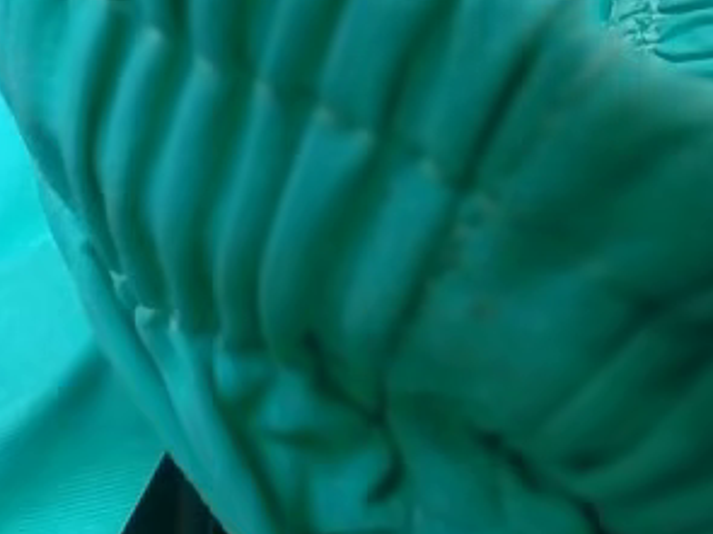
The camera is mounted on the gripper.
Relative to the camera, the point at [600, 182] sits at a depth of 6.5 centimeters.
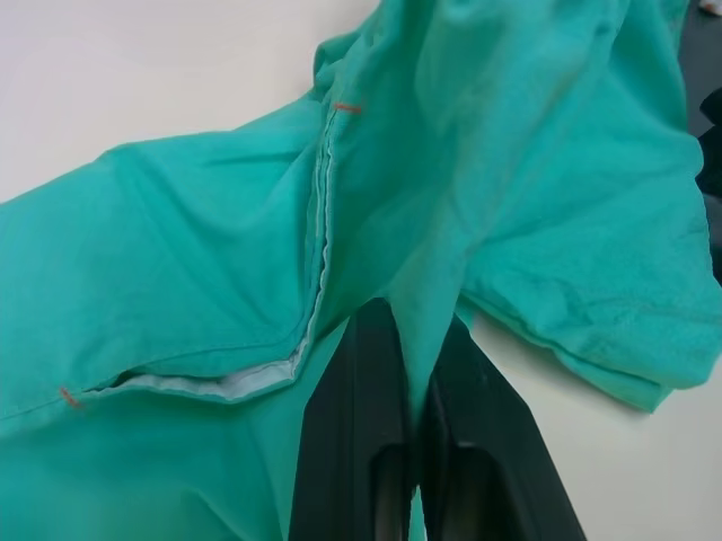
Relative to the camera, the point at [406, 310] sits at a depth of 7.0 centimeters.
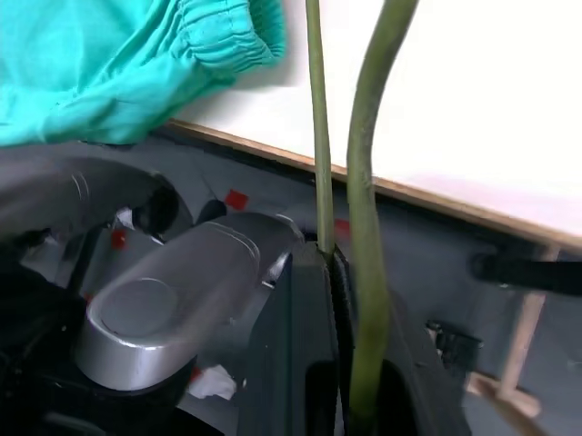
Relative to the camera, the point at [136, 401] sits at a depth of 25.0 centimeters.
